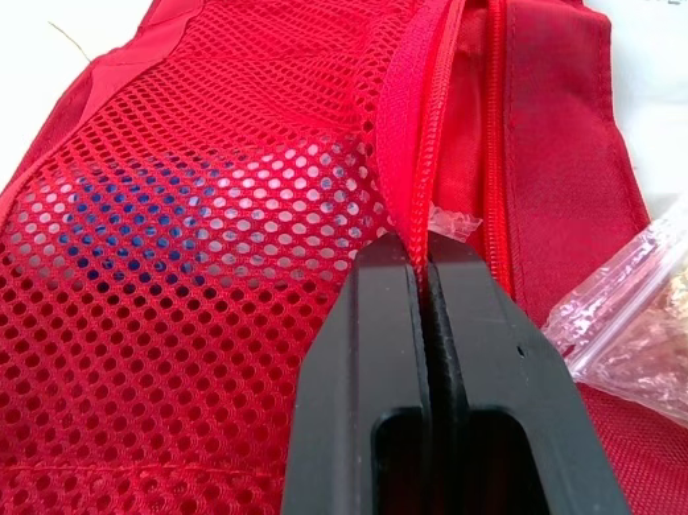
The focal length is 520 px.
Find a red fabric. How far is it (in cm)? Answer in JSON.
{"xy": [135, 304], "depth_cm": 11.1}
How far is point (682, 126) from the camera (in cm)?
15.4
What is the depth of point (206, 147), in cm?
13.8
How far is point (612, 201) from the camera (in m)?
0.133
